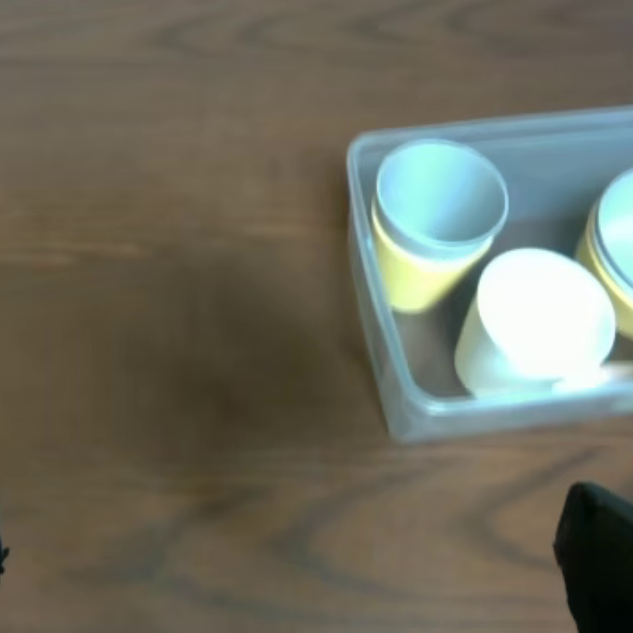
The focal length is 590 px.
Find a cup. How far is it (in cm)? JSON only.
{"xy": [440, 190], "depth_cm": 36.4}
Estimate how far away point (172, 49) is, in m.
0.555
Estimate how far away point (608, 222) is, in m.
0.405
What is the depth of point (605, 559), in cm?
8.2
